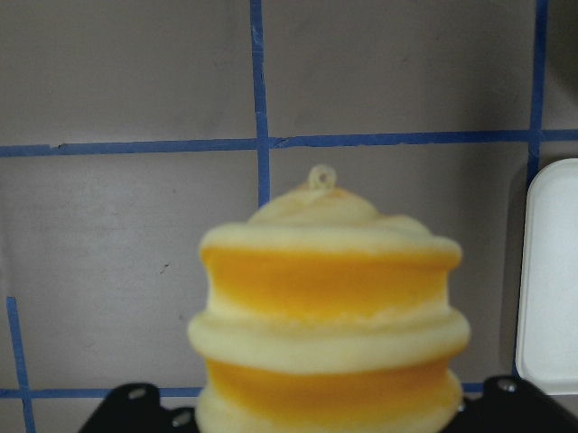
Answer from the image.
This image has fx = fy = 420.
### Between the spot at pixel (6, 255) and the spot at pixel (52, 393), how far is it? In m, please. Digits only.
0.146

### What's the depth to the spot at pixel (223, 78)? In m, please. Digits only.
0.361

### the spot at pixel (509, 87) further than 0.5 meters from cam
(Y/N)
N

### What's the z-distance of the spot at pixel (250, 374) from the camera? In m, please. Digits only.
0.180

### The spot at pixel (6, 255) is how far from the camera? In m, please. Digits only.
0.392

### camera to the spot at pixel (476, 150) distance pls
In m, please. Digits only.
0.368

